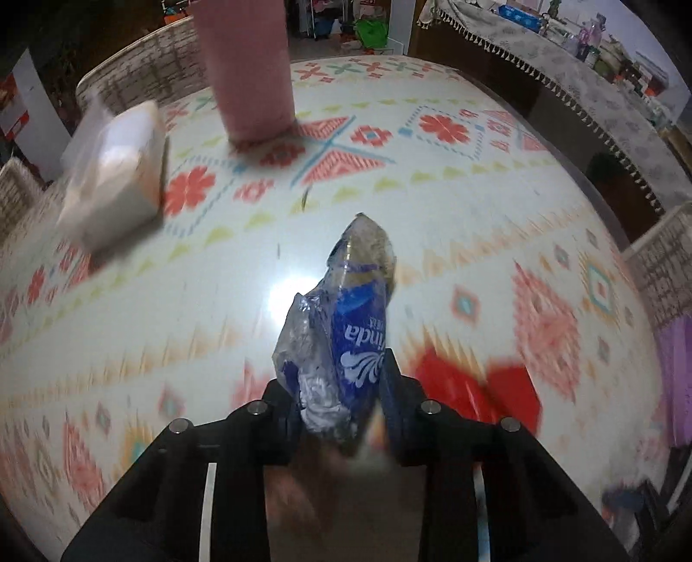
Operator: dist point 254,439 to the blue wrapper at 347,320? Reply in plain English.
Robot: The estimated distance from the blue wrapper at 347,320 to point 254,439 is 5.3 cm.
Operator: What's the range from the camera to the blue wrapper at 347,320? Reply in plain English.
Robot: In this image, the depth of the blue wrapper at 347,320 is roughly 9.7 cm.
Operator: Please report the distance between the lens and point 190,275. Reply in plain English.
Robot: The estimated depth of point 190,275 from the camera is 15.4 cm.
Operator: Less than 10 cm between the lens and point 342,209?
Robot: no
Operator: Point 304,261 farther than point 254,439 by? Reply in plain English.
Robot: From the camera, point 304,261 is more distant than point 254,439 by 9.5 cm.
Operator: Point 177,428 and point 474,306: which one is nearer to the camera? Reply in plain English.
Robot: Checking point 177,428 against point 474,306, the one with less depth is point 177,428.
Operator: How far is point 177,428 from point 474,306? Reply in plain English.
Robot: The Euclidean distance from point 177,428 to point 474,306 measures 16.0 cm.
